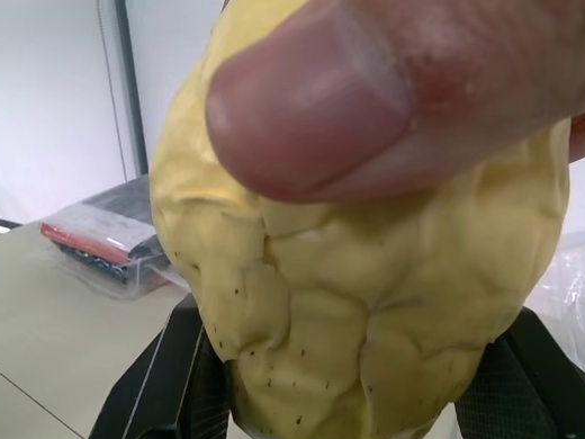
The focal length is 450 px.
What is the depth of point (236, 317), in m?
0.061
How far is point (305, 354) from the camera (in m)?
0.060
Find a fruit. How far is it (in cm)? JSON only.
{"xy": [352, 315], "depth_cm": 5.6}
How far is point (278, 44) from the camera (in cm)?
5.1
